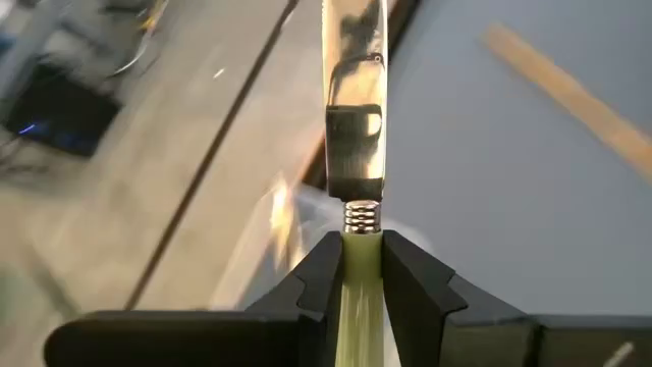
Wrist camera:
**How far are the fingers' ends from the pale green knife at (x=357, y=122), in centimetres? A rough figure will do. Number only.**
4

